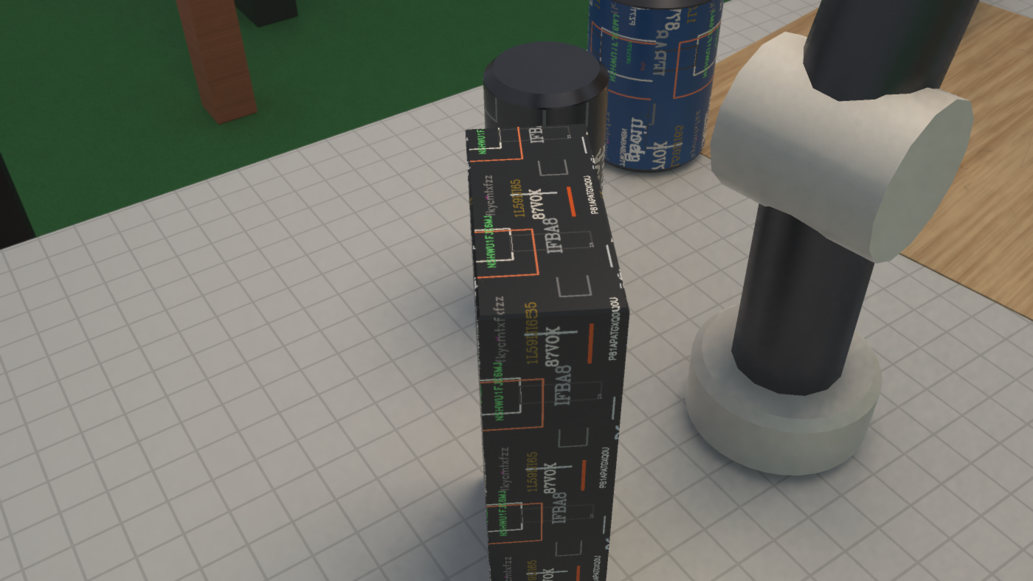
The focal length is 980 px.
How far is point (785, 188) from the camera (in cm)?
33.9
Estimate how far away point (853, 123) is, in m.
0.318
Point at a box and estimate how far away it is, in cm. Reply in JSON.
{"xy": [545, 350], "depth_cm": 24.8}
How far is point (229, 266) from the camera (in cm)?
52.5
